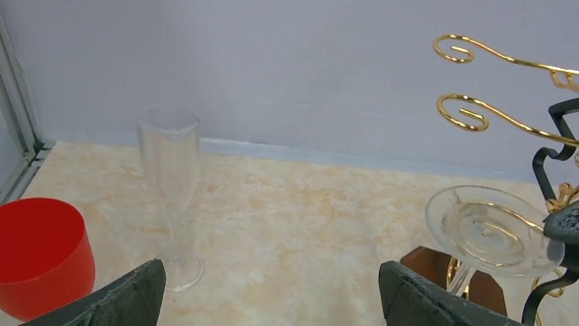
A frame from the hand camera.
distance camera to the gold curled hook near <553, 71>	375 mm
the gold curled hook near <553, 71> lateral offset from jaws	277 mm to the right
